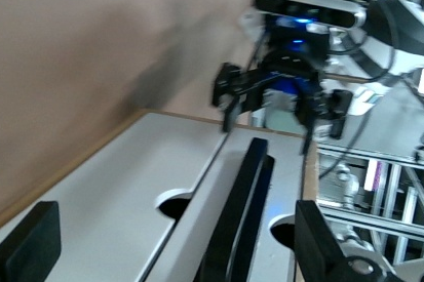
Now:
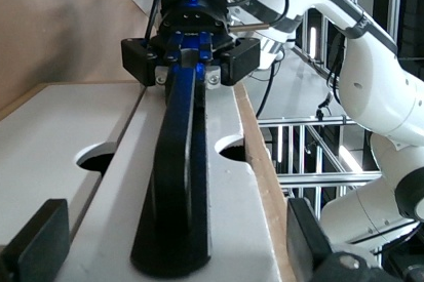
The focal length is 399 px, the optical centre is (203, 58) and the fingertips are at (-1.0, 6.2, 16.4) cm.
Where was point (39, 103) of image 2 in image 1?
[137, 131]
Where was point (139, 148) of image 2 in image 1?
[207, 205]
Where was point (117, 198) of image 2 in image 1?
[179, 258]
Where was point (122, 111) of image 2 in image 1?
[207, 150]
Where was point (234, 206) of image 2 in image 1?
out of view
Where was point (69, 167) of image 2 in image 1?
[149, 210]
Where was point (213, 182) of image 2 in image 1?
[257, 263]
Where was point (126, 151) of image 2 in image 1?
[197, 205]
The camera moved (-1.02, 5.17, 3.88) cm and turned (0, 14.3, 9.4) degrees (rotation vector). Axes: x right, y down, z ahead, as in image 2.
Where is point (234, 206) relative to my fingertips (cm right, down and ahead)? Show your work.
Match in image 1: out of view, so can't triangulate
Estimated depth ≈ 18.5 cm
Right of the camera = (x - centre x) × depth / focal length = (234 - 203) × 18.5 / 399 = 1.4 cm
Down from the camera = (y - centre y) × depth / focal length = (206 - 58) × 18.5 / 399 = 6.9 cm
From the fingertips = (right, down, depth) - fingertips = (1.4, 6.9, 18.5) - (-1.0, 6.2, 16.4) = (2.4, 0.7, 2.1) cm
Between the fingers? no
